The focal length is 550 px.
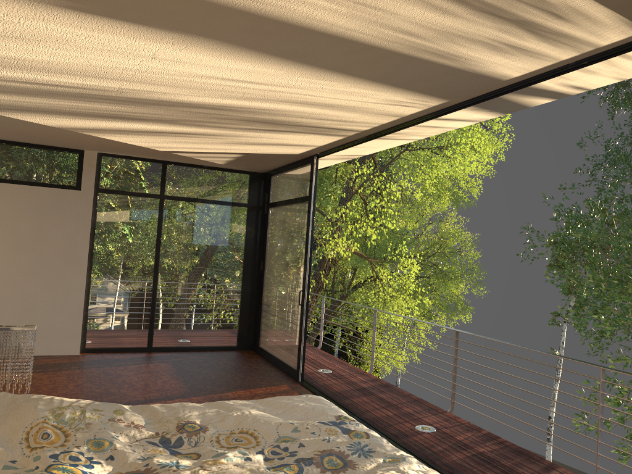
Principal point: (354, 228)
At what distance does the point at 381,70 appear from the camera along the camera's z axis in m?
2.68

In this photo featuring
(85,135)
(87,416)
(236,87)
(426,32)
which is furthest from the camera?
(85,135)

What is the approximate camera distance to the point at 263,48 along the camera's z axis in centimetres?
221

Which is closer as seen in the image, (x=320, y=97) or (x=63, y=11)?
(x=63, y=11)

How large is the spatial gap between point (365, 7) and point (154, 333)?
6198 mm

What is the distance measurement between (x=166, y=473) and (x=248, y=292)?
5770mm

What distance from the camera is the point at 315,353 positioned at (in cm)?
760

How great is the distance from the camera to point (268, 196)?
7466mm

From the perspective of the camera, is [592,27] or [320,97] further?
[320,97]

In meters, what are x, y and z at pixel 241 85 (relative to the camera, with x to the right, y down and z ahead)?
(-0.57, -0.73, 2.77)

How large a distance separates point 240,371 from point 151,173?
282cm

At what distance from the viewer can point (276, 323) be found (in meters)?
6.77

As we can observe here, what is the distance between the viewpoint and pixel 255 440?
2.43 metres

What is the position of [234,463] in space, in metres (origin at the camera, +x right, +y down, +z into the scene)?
(-0.46, 0.90, 2.10)

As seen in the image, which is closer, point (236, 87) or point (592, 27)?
point (592, 27)

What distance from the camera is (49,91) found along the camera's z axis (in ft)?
8.56

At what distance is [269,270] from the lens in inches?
283

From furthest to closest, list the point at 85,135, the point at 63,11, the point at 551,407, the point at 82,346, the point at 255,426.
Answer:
1. the point at 551,407
2. the point at 82,346
3. the point at 85,135
4. the point at 255,426
5. the point at 63,11

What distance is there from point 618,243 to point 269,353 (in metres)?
4.95

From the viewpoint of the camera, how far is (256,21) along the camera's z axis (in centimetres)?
190

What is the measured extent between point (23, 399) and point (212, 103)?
1774mm

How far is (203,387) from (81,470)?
146 inches

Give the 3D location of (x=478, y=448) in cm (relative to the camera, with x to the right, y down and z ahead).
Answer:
(95, 168, 418)
